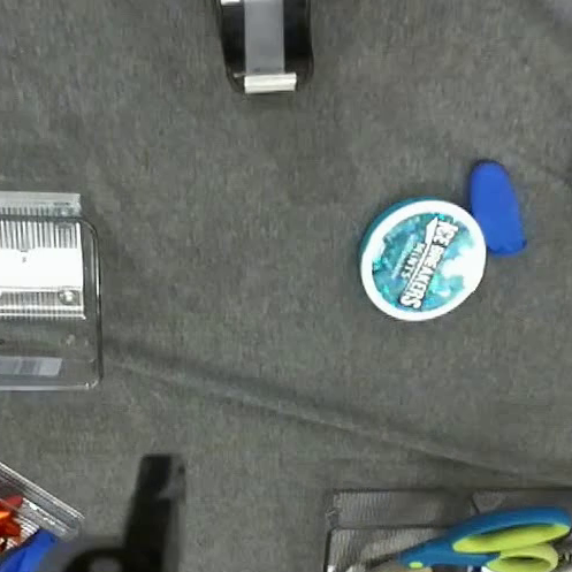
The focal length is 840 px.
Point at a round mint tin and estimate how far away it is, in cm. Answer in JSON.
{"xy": [421, 261], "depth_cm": 51.7}
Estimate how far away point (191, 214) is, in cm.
50.8
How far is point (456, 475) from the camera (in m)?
0.62
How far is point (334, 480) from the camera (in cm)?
61.6
